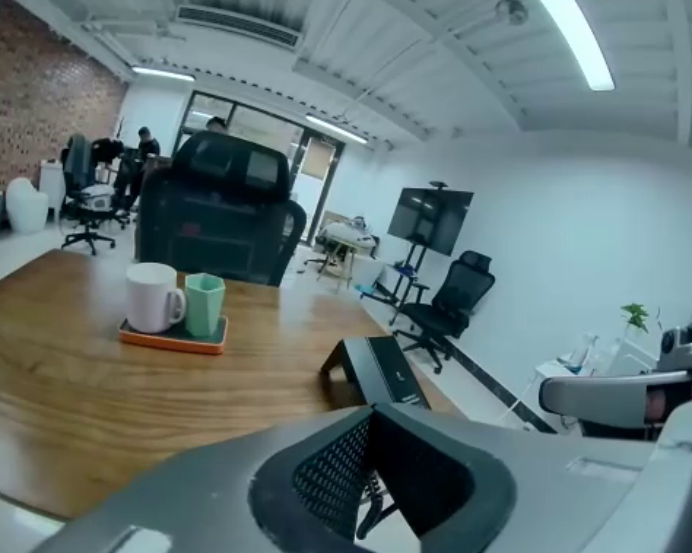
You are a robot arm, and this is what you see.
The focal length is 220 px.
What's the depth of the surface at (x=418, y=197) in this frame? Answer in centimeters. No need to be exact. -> 242 cm
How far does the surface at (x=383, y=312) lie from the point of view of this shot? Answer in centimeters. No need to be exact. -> 259 cm
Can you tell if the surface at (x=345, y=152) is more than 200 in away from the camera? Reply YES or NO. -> NO
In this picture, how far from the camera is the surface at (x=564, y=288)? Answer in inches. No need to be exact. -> 46 in
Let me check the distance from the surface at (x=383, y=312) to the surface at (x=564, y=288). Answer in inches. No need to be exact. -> 73 in
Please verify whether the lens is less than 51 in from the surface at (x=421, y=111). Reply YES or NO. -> NO
